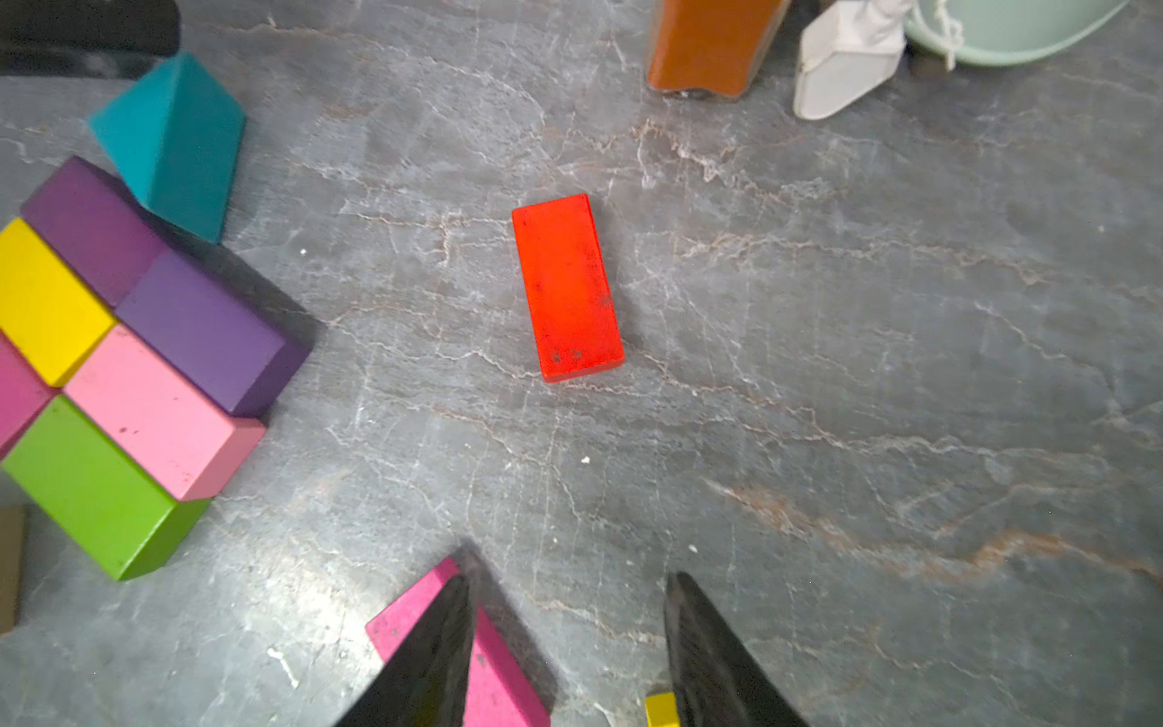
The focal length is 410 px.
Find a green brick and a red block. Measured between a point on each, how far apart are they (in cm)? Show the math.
Green brick: pixel (123, 518), depth ≈ 13.6 cm
Red block: pixel (567, 289), depth ≈ 14.5 cm
Offset across the image ≈ 16.5 cm
Depth offset = 14.5 − 13.6 = 0.9 cm
Total distance = √(offset across the image² + depth offset²) = √(16.5² + 0.9²) = 16.5 cm
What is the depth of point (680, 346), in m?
0.155
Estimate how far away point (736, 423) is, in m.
0.150
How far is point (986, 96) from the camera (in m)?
0.168
